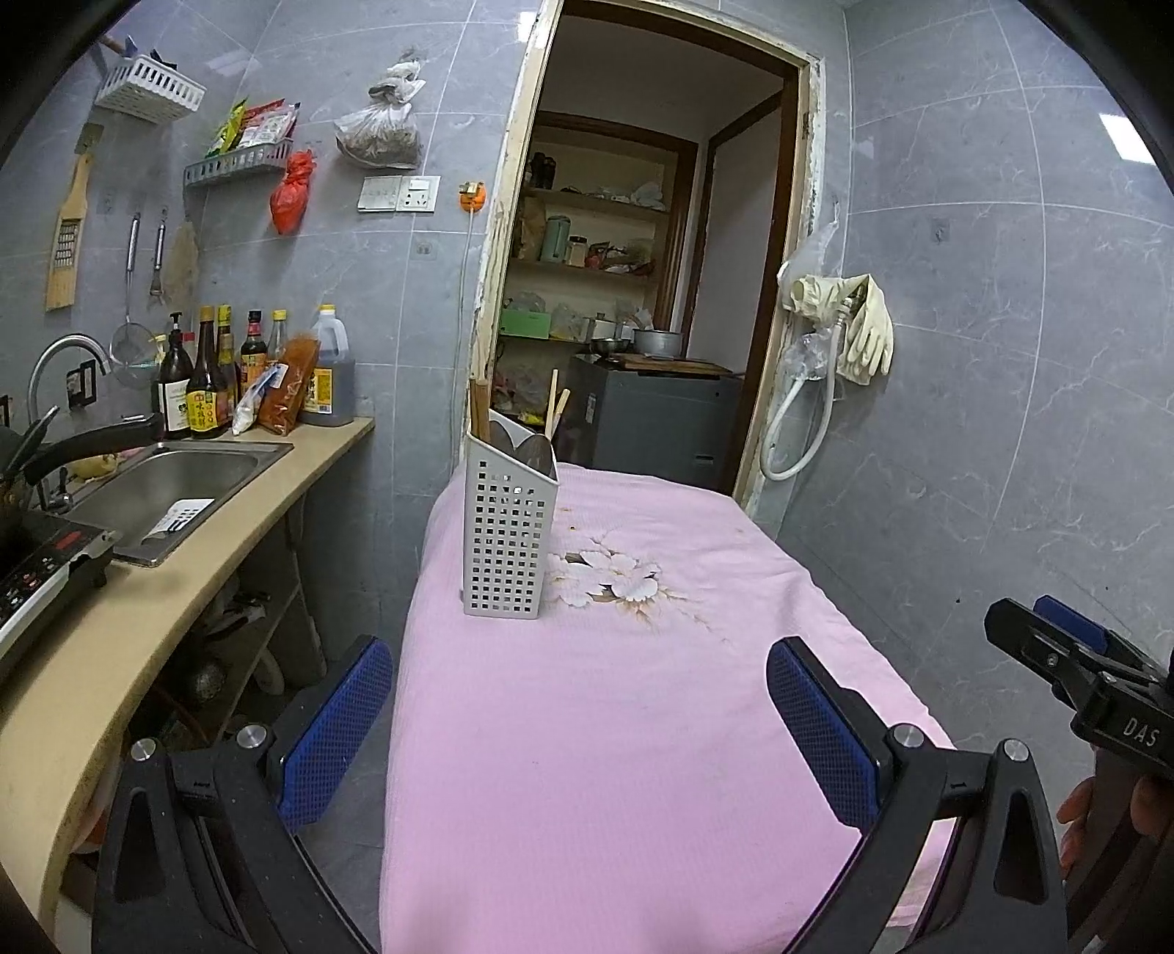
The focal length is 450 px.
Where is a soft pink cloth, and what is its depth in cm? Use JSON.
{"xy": [601, 783], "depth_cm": 25.6}
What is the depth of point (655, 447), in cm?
144.5
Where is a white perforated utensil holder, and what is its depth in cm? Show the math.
Pixel: (507, 498)
Endpoints: (464, 525), (551, 528)
Span in pixels = √((551 - 464)² + (528 - 525)²) = 87 px
Physical span ≈ 7.1 cm
Depth = focal length × physical span / span in pixels = 450 × 7.1 / 87 = 36.7 cm
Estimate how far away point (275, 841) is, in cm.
4.0
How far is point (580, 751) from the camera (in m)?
0.279
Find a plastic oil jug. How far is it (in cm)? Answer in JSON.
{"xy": [328, 405], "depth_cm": 79.3}
